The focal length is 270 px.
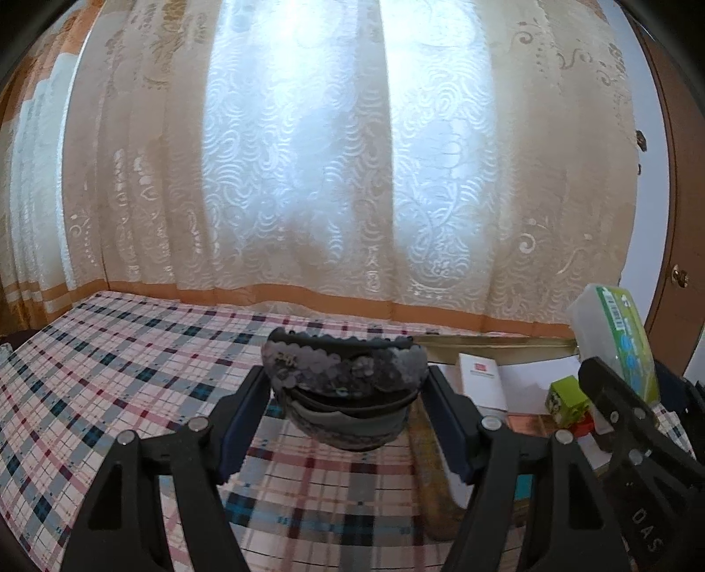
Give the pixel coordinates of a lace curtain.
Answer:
(352, 175)

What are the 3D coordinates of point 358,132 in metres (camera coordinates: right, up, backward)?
(0.015, 0.201, -0.274)

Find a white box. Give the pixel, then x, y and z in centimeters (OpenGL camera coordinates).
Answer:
(480, 380), at (11.6, -6.8, -20.3)

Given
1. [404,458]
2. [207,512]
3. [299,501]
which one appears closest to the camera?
[207,512]

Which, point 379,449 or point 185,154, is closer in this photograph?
point 379,449

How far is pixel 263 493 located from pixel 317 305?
288 mm

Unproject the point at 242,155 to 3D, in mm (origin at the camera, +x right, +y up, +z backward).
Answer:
(-140, 201, -312)

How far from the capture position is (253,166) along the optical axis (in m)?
0.33

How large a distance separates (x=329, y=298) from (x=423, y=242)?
0.16 metres

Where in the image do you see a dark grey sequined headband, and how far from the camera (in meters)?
[344,374], 0.096 meters

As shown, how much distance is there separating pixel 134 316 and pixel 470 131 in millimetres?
566

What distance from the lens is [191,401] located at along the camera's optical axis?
0.724 ft

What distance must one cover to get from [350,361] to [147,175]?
462 millimetres

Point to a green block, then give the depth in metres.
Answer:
[565,398], 0.171 metres

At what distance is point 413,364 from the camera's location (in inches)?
4.10

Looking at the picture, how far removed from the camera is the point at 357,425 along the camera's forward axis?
83mm

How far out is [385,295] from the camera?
38.3 centimetres

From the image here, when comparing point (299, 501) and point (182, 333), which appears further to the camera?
point (182, 333)

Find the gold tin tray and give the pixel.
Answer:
[434,497]

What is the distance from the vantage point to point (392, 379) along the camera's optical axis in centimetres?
9.7

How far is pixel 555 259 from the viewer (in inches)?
12.50

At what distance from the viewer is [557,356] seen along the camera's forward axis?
28.8 centimetres
